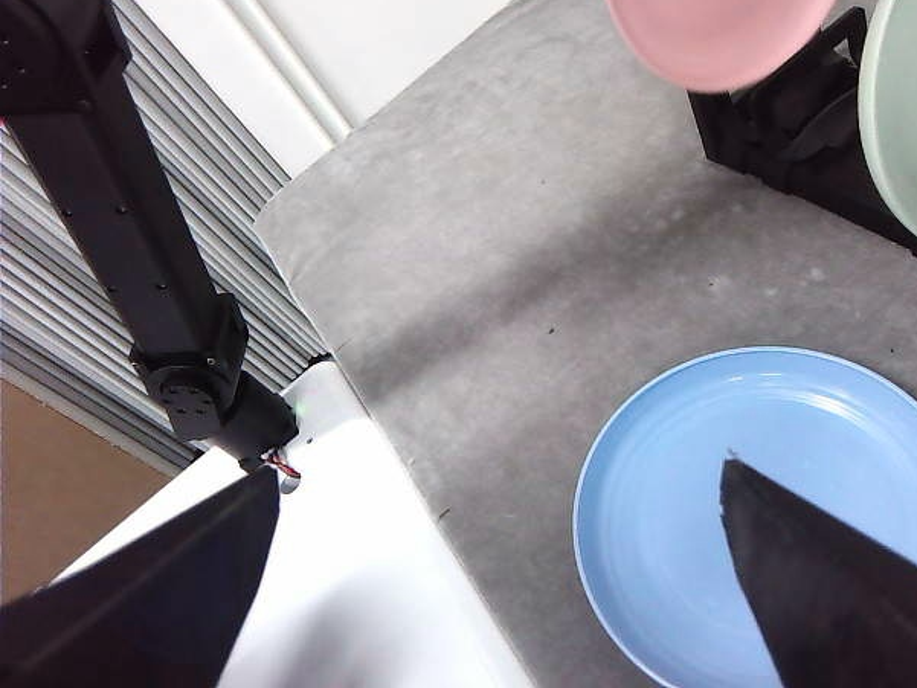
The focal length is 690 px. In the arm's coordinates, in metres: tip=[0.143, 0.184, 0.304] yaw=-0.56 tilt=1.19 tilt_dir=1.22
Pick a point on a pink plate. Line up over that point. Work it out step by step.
Pink plate: at (713, 23)
Spot straight below the gripper: below the picture
Offset right in the picture ≈ 0.082 m
Offset up in the picture ≈ 0.340 m
Picture right, in the arm's axes = (cos(yaw), sin(yaw)) = (cos(-0.56), sin(-0.56)) = (0.847, -0.531)
Picture up, in the arm's axes = (-sin(yaw), cos(yaw)) = (0.531, 0.847)
Move = offset right * picture right + offset up * picture up = 0.082 * (0.847, -0.531) + 0.340 * (0.531, 0.847) = (0.250, 0.244) m
Goal = tip + move = (0.143, 0.184) + (0.250, 0.244) = (0.393, 0.428) m
Length of the move = sqrt(0.250^2 + 0.244^2) = 0.349 m
Lined up before the move (within 0.02 m)? 0.349 >= 0.02, so no
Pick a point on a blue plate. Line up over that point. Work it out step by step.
Blue plate: at (821, 424)
Spot straight below the gripper: below the picture
Offset right in the picture ≈ 0.067 m
Offset up in the picture ≈ 0.161 m
Picture right, in the arm's axes = (cos(yaw), sin(yaw)) = (cos(-0.56), sin(-0.56)) = (0.847, -0.531)
Picture up, in the arm's axes = (-sin(yaw), cos(yaw)) = (0.531, 0.847)
Move = offset right * picture right + offset up * picture up = 0.067 * (0.847, -0.531) + 0.161 * (0.531, 0.847) = (0.142, 0.101) m
Goal = tip + move = (0.143, 0.184) + (0.142, 0.101) = (0.285, 0.285) m
Length of the move = sqrt(0.142^2 + 0.101^2) = 0.174 m
Lined up before the move (within 0.02 m)? 0.174 >= 0.02, so no
